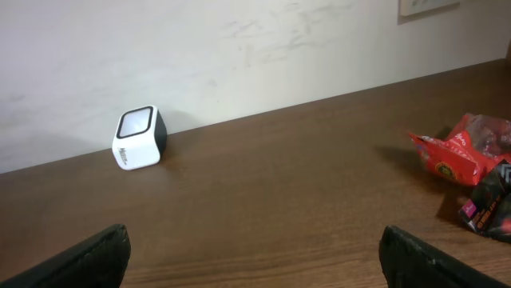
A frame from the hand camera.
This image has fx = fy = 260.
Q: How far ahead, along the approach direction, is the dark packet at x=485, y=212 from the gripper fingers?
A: About 0.132 m along the axis.
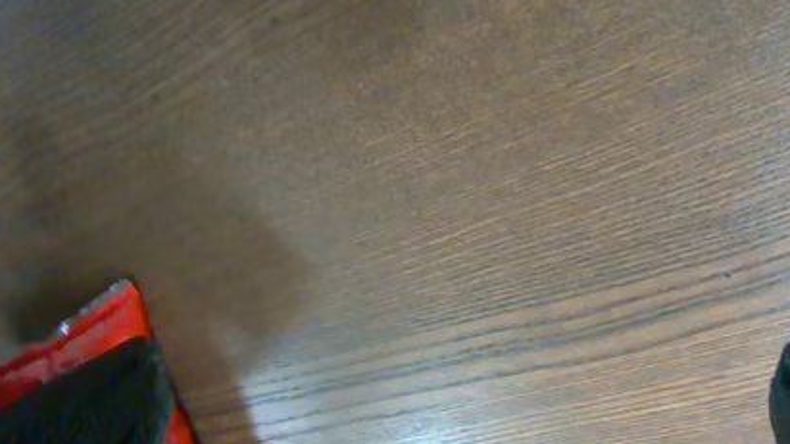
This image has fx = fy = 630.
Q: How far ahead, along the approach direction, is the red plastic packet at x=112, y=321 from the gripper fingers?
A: About 0.179 m along the axis.
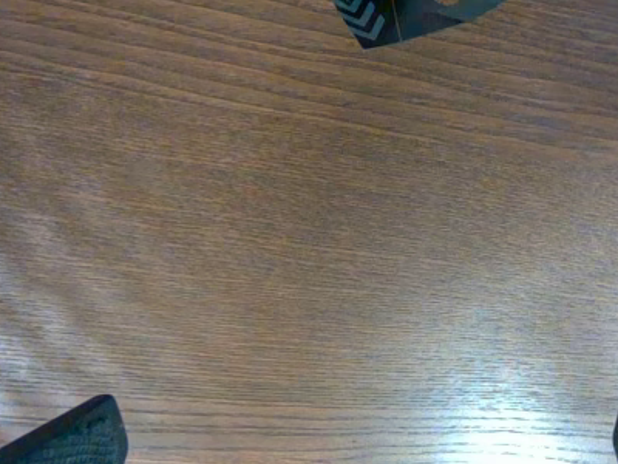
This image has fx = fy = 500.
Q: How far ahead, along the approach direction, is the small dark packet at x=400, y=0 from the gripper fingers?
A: About 0.121 m along the axis.
